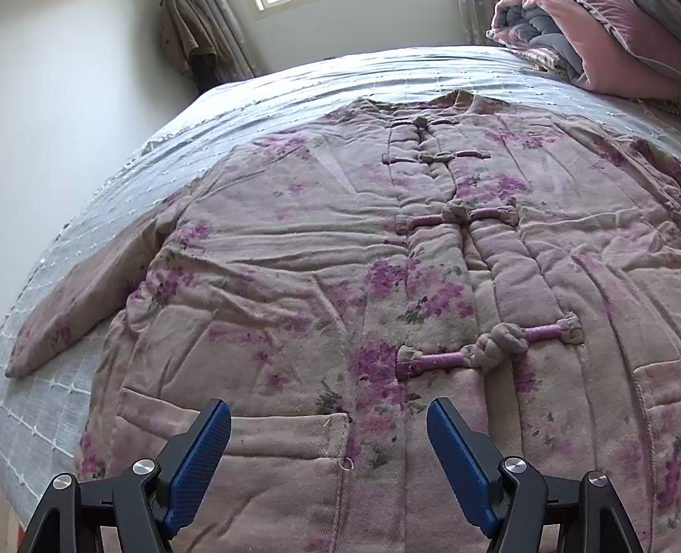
What is the range offset of the bed located at x=277, y=82 behind the padded jacket located at x=328, y=278? Report lengths in inches. Use a full sentence. The bed located at x=277, y=82 is farther from the camera than the padded jacket located at x=328, y=278 by 30.7 in.
What is the range offset of the spot at x=344, y=347 behind the spot at x=253, y=510? Report lengths in inches. Use a full sentence. The spot at x=344, y=347 is farther from the camera than the spot at x=253, y=510 by 1.9 in.
What is the range offset of the spot at x=465, y=309 behind the spot at x=454, y=464? Report lengths in inches. Use a full sentence. The spot at x=465, y=309 is farther from the camera than the spot at x=454, y=464 by 3.1 in.
What is the range offset of the spot at x=487, y=165 behind the spot at x=579, y=423? Report lengths in inches. Use a full sentence. The spot at x=487, y=165 is farther from the camera than the spot at x=579, y=423 by 6.4 in.
Distance of the spot at x=345, y=542 from the lens? Report lengths in inches. Use a full sentence. From where the picture was taken, the spot at x=345, y=542 is about 3.8 in away.
how far is it the padded jacket located at x=328, y=278 to the bed located at x=277, y=82
Report lengths in inches. Use a full sentence. The 3D distance between the padded jacket located at x=328, y=278 and the bed located at x=277, y=82 comes to 42.5 in.
